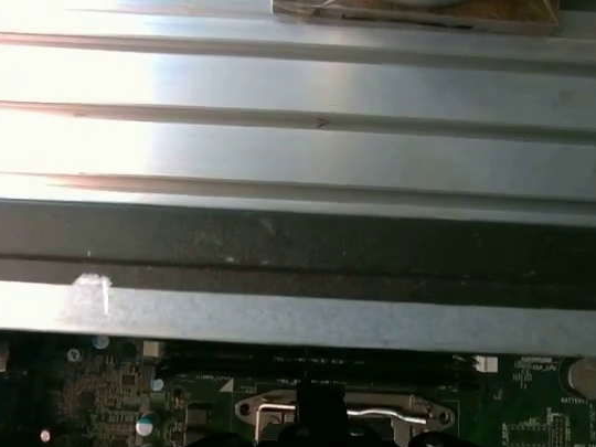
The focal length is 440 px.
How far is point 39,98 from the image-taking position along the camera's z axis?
0.239 metres

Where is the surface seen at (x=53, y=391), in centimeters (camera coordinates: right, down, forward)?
(-11.5, 7.9, 20.0)

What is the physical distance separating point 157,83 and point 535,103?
213 mm

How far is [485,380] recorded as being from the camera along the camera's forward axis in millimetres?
206

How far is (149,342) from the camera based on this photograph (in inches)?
7.41

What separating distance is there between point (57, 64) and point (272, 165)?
13.3cm

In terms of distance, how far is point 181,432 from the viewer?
0.199 metres

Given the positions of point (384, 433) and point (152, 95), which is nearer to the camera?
point (384, 433)

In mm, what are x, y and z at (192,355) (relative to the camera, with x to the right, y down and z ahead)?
(-48, 61, 198)

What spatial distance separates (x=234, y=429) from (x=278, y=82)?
0.598 ft

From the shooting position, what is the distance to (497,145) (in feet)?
0.799

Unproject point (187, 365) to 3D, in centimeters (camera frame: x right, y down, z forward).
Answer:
(-5.2, 6.7, 20.2)

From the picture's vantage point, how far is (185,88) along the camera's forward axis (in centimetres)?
24.4

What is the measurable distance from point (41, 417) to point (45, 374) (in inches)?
0.77

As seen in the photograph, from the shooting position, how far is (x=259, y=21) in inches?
9.84

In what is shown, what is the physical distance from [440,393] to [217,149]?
168 millimetres

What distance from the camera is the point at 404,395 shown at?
20.2 cm

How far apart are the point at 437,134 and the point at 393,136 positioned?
0.98 inches

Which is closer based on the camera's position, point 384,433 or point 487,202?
point 384,433

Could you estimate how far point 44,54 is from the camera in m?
0.243

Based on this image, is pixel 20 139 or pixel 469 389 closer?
pixel 469 389
